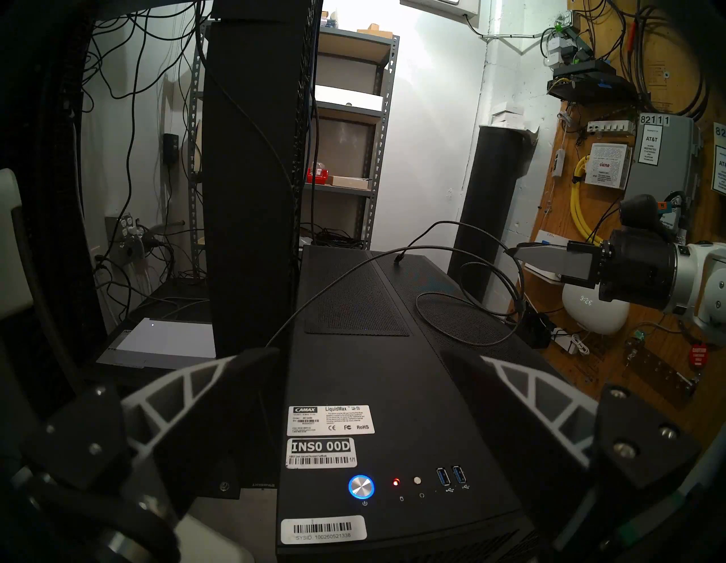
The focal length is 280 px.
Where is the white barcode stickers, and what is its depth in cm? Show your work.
Position in the image: (330, 419)
Edge pixels: (288, 421), (371, 419)
Size in the image = √((371 − 288)² + (421 − 419)²) = 83 px
True size ≈ 7.0 cm
Depth = focal length × true size / size in the image = 280 × 7.0 / 83 = 23.6 cm
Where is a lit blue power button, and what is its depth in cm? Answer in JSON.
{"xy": [361, 487], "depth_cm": 17.2}
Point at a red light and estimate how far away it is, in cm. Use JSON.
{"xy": [395, 481], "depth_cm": 17.8}
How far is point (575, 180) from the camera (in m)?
1.099
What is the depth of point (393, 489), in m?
0.173
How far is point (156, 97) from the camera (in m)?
1.152
